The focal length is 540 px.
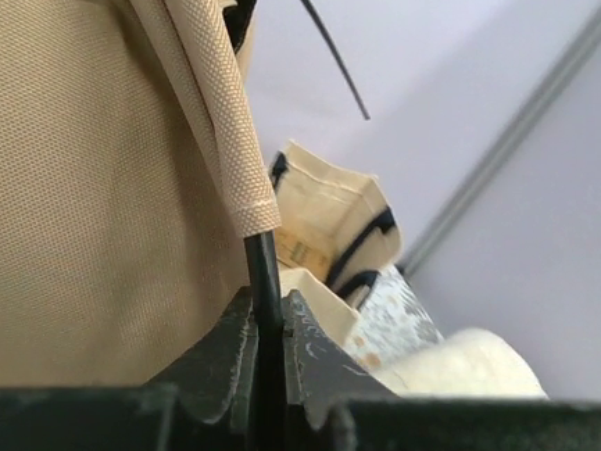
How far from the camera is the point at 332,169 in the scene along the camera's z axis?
763mm

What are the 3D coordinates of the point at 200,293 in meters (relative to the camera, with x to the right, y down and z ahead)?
(-0.031, 0.021, 0.167)

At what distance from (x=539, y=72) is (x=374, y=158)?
32.1cm

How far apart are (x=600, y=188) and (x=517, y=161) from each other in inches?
6.20

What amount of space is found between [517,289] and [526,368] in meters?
0.169

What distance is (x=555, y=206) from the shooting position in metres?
0.944

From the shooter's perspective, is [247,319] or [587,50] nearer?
[247,319]

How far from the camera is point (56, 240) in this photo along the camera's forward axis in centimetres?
15.1

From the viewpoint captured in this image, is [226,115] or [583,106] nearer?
[226,115]

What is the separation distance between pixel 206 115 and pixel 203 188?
3.8cm

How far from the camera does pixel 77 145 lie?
151 mm

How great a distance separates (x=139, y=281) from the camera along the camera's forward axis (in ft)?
0.542

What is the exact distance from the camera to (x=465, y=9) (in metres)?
0.769

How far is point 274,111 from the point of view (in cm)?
74.8

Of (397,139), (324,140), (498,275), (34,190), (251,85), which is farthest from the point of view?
(498,275)

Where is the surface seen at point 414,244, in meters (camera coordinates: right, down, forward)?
(0.240, 0.041, 1.159)

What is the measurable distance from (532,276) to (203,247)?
92.2cm

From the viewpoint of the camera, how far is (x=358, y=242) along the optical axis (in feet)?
2.417

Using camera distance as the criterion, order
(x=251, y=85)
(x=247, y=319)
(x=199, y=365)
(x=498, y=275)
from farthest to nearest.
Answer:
(x=498, y=275)
(x=251, y=85)
(x=247, y=319)
(x=199, y=365)

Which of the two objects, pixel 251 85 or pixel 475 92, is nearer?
pixel 251 85

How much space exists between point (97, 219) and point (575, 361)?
92.7 centimetres

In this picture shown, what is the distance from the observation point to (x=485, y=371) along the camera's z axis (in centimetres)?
78.6

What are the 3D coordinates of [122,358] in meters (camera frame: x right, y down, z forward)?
(-0.058, 0.043, 0.172)
